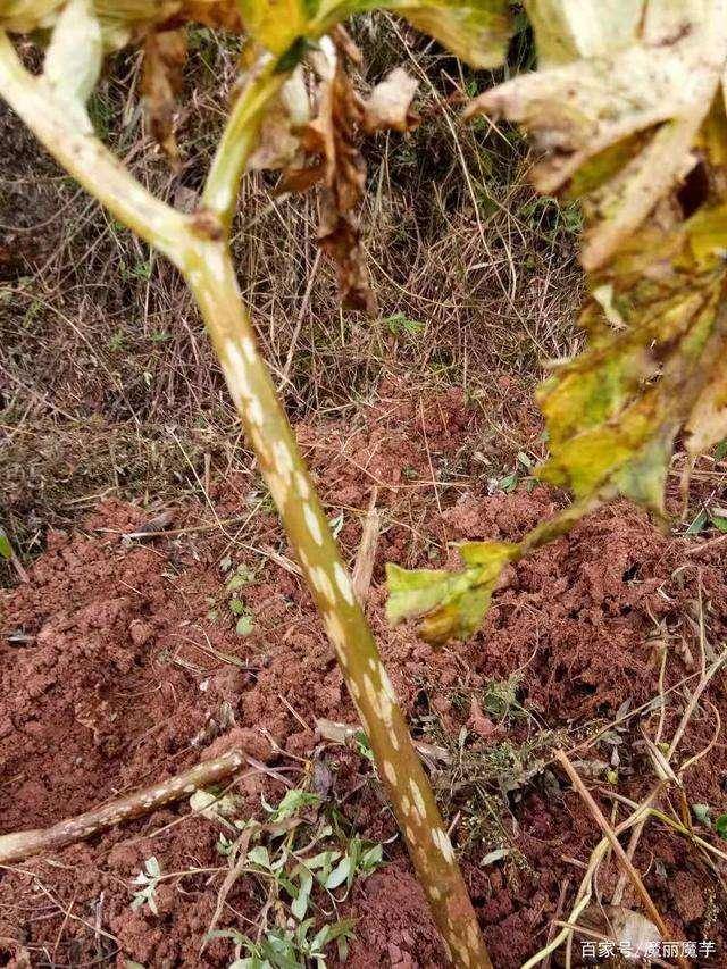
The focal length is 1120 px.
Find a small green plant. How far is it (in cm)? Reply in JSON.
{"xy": [292, 877], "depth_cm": 77.5}
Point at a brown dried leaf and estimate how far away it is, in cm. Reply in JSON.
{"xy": [335, 175], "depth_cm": 58.5}
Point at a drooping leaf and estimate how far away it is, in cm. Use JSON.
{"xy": [449, 592], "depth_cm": 57.7}
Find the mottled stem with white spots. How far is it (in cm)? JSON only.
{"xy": [335, 601], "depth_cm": 56.7}
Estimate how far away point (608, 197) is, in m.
0.520
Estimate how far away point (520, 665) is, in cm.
90.2
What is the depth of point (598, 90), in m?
0.509
